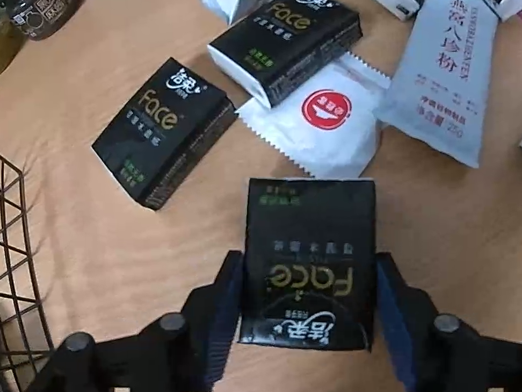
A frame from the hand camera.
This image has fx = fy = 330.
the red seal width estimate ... 0.02 m
